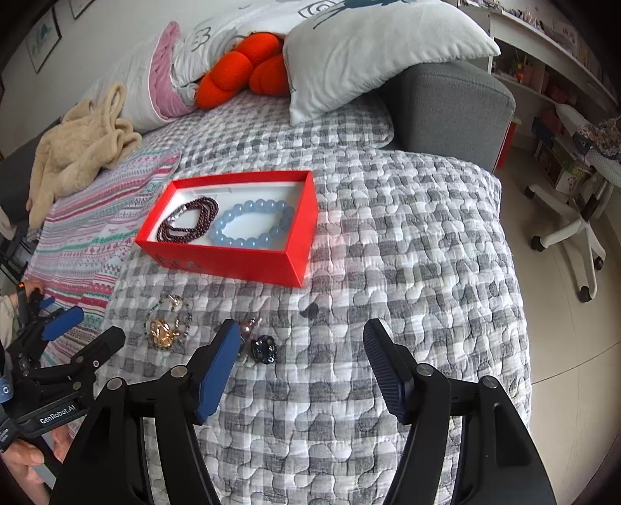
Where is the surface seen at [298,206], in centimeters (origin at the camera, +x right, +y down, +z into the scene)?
(-0.4, -4.4, 18.6)

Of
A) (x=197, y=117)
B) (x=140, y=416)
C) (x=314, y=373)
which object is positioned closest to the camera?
(x=140, y=416)

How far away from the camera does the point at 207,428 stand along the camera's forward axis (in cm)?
15.4

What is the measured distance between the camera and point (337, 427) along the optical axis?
0.144m

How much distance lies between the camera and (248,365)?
0.600 ft

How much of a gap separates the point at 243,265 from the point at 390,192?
184 millimetres

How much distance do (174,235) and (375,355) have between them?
0.220m

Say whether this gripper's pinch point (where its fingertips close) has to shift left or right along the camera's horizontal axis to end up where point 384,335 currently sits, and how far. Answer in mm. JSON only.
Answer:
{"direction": "right", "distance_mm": 34}

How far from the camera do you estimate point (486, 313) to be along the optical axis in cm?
16.8

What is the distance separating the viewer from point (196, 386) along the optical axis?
0.068 metres

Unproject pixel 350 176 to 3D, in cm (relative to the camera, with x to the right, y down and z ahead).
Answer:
(5.8, -10.6, 28.0)

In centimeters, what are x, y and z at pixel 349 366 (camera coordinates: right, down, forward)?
(3.5, 8.0, 16.9)

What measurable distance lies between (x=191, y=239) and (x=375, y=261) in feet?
0.591

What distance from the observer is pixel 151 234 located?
231 mm

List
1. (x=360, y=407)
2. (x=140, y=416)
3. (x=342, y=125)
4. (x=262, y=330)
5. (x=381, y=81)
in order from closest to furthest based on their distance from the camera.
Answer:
(x=140, y=416)
(x=360, y=407)
(x=262, y=330)
(x=381, y=81)
(x=342, y=125)

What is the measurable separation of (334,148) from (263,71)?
37.8cm

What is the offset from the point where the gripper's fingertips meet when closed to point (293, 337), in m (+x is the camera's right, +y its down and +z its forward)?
(-0.009, 0.025, 0.061)

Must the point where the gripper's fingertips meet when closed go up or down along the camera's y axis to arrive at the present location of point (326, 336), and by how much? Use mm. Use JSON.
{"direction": "down", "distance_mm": 23}

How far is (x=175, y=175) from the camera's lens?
379mm

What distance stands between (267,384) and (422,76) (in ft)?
1.324

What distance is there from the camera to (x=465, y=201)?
232 mm

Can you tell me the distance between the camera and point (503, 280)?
18.1cm

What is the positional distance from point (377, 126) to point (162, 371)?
0.480 m

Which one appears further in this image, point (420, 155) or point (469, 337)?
point (420, 155)

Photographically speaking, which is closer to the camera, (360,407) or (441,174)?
(360,407)

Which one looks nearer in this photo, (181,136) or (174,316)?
(174,316)

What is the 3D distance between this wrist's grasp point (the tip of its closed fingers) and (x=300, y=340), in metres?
0.064
